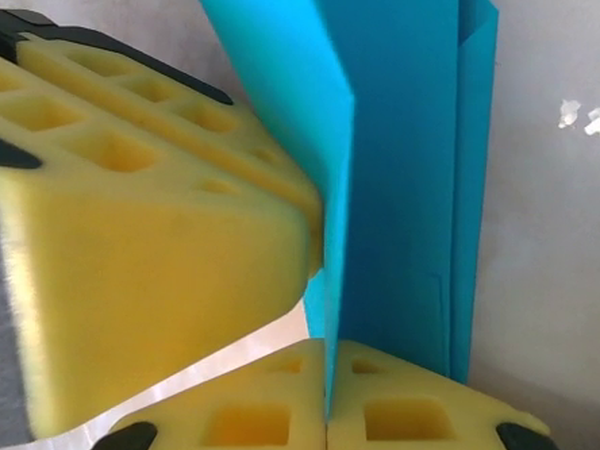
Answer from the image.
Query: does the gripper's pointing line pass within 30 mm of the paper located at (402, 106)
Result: no
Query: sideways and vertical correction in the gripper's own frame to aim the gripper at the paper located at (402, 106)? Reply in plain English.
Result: The sideways and vertical offset from the gripper's axis to the paper located at (402, 106) is 1.1 cm to the right and 4.5 cm up.
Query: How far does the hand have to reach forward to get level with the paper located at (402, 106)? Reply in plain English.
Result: In the pointing direction, the distance still to close between the jaws and the paper located at (402, 106) is 1.0 cm.
